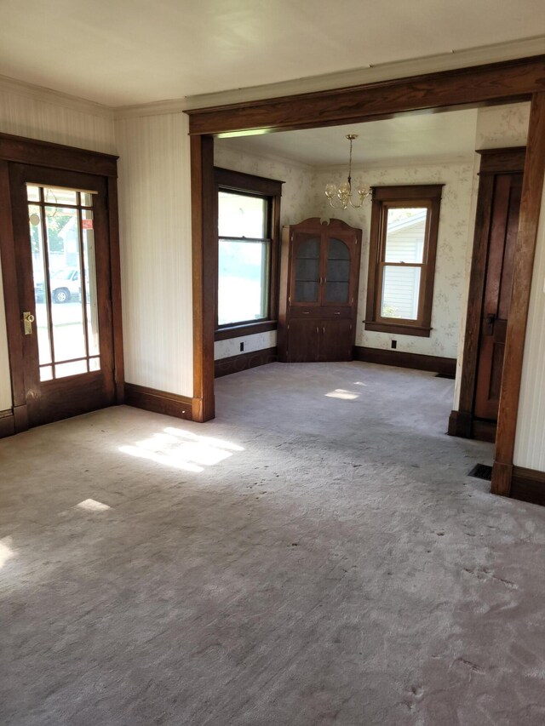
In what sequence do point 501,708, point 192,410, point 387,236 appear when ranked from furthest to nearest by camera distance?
point 387,236, point 192,410, point 501,708

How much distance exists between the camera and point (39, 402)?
4664mm

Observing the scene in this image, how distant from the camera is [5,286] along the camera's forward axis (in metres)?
4.25

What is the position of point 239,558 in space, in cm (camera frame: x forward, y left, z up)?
(278, 17, -103)

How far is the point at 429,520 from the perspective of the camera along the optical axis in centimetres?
322

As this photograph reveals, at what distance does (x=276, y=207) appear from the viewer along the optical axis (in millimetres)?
7352

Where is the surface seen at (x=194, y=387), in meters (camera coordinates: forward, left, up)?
(4.91, 0.72, -0.23)

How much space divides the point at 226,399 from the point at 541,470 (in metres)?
3.24

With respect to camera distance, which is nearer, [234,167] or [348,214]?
[234,167]

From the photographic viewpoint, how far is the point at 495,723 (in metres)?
1.85

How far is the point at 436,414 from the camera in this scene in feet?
17.6

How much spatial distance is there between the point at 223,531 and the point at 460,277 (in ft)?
17.6

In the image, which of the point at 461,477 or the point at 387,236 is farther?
the point at 387,236

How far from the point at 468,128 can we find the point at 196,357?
359 cm

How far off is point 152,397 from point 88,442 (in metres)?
0.95

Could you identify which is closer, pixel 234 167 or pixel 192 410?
pixel 192 410

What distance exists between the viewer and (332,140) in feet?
20.2

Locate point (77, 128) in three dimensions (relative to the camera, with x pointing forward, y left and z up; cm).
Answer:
(466, 172, 207)

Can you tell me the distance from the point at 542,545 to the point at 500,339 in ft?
6.57

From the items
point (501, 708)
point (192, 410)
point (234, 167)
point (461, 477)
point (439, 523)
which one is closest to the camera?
point (501, 708)

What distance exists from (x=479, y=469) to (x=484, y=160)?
2.53 meters

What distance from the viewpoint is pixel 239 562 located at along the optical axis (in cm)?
275

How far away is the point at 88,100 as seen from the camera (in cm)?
460
